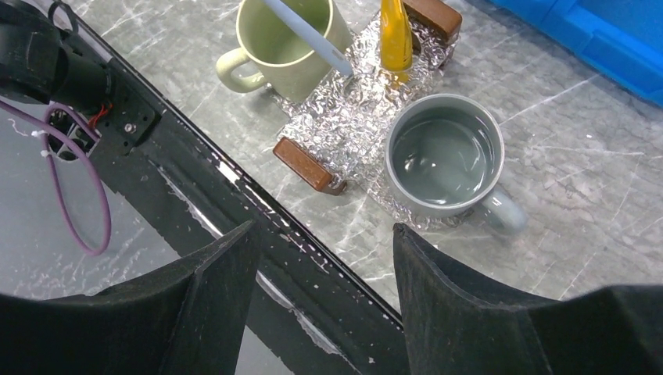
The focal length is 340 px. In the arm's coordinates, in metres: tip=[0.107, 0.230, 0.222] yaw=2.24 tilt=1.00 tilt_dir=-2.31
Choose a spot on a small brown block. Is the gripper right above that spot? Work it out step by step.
Small brown block: at (298, 159)
Where the gripper would land: (382, 224)
Offset right in the picture ≈ -0.063 m
Offset up in the picture ≈ 0.056 m
Picture right, in the arm's axes = (cos(yaw), sin(yaw)) = (cos(2.24), sin(2.24)) = (-0.620, 0.784)
Picture up, in the arm's axes = (-sin(yaw), cos(yaw)) = (-0.784, -0.620)
Move = offset right × picture right + offset up × picture up = -0.063 × (-0.620, 0.784) + 0.056 × (-0.784, -0.620) = (-0.005, -0.084) m
Goal = tip + move = (0.107, 0.230) + (-0.005, -0.084) = (0.102, 0.146) m
Distance to move = √((-0.005)² + (-0.084)²) = 0.084 m
Lined up (within 0.02 m)? 0.084 ≥ 0.02, so no
